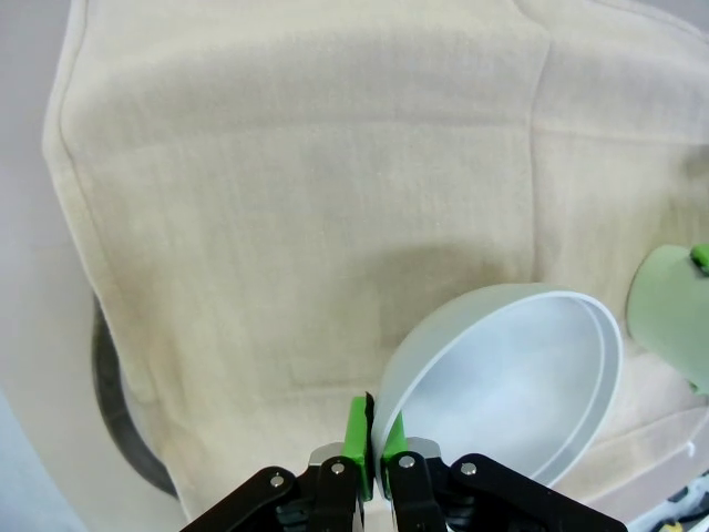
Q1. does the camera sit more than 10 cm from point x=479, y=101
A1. Yep

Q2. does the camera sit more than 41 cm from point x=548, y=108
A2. Nope

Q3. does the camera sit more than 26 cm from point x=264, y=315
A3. Nope

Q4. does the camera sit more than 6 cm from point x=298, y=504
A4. Yep

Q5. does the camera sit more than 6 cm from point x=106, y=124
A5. Yep

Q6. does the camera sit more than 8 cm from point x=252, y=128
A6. Yep

